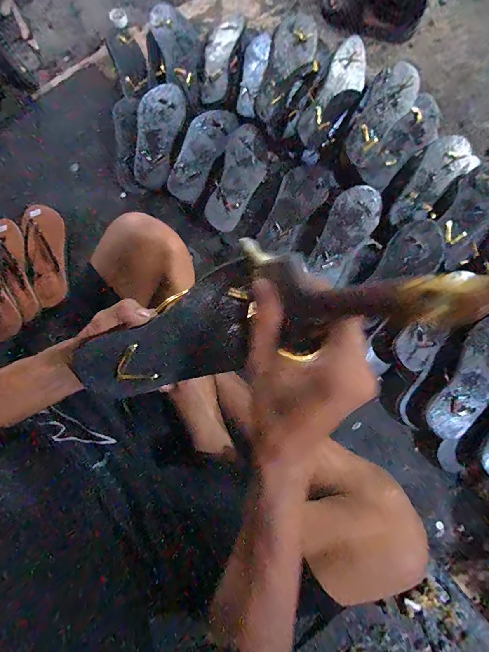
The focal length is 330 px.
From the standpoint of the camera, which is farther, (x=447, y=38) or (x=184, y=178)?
(x=447, y=38)

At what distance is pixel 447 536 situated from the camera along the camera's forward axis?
53.8cm

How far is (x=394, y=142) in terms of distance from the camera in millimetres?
661

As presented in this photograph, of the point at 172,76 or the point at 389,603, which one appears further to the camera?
the point at 172,76

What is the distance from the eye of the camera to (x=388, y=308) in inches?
23.57

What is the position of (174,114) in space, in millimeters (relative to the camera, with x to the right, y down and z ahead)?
(-150, -454, 702)

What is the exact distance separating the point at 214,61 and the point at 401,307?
67.9 cm

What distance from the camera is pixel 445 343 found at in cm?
58.0

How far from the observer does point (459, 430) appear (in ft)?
1.761

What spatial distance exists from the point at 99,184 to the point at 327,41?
694 millimetres

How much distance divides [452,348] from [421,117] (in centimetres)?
48.1

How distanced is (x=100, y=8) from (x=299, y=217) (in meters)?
0.924

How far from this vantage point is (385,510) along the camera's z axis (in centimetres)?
38.7

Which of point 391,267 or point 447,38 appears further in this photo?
point 447,38

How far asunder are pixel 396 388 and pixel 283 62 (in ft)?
2.258

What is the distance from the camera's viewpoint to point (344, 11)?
850mm

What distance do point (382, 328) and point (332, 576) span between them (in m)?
0.390

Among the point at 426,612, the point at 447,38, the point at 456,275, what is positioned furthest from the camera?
the point at 447,38

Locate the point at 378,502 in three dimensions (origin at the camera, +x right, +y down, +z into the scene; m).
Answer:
(0.162, 0.214, 0.395)

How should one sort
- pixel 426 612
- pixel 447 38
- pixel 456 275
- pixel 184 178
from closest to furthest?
pixel 426 612 → pixel 456 275 → pixel 184 178 → pixel 447 38

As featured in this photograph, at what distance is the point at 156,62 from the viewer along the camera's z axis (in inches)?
30.08

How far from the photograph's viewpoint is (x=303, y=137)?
2.257ft

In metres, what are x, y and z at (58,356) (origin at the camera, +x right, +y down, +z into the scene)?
(-0.200, 0.033, 0.352)
